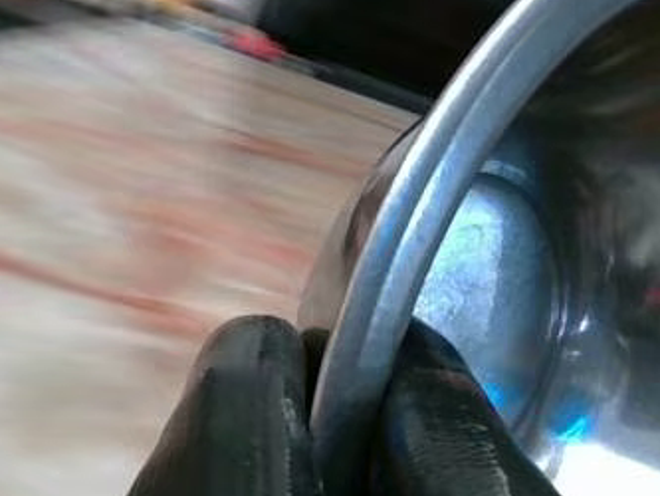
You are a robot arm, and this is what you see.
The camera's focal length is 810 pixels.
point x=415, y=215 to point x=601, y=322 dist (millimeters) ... 96
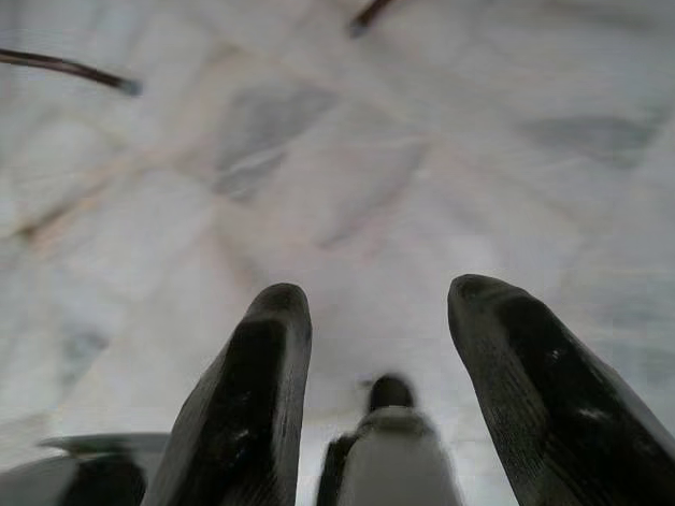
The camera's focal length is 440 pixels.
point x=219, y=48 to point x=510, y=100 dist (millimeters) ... 537
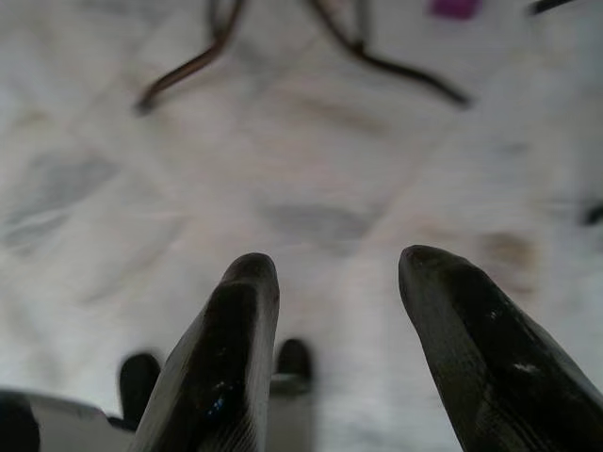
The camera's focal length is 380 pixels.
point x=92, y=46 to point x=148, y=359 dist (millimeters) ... 664
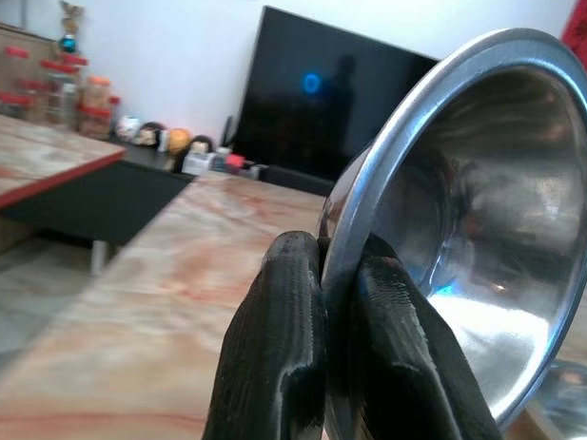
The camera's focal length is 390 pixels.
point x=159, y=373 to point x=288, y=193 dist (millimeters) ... 638
